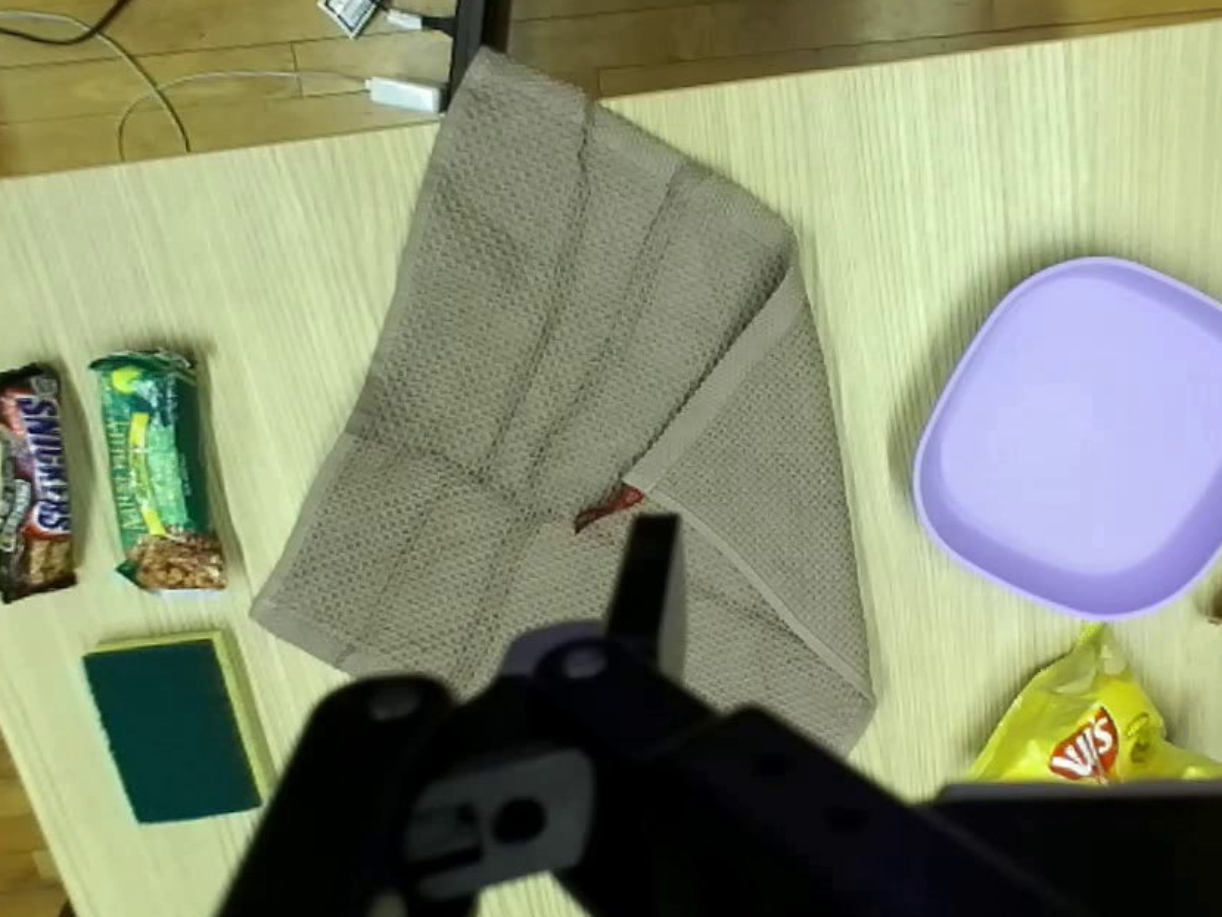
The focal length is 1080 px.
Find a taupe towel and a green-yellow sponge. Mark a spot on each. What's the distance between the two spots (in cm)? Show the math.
Taupe towel: pixel (556, 339), depth ≈ 55.9 cm
Green-yellow sponge: pixel (171, 731), depth ≈ 60.3 cm
Offset in the image plane ≈ 31.2 cm
Depth offset = 60.3 - 55.9 = 4.4 cm
Distance = sqrt(offset in the image plane^2 + depth offset^2) = sqrt(31.2^2 + 4.4^2) = 31.5 cm
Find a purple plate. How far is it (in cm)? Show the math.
Pixel: (1101, 435)
Opposite edges: (1018, 594), (1189, 286)
Apparent size = sqrt((1189 - 1018)^2 + (594 - 286)^2) = 352 px
Physical size ≈ 18.8 cm
Distance from the camera = focal length * physical size / apparent size = 1080 * 18.8 / 352 = 57.7 cm
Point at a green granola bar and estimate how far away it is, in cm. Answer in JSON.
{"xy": [155, 459], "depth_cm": 54.5}
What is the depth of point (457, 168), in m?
0.530
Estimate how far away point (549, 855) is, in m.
0.107
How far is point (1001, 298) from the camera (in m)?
0.571
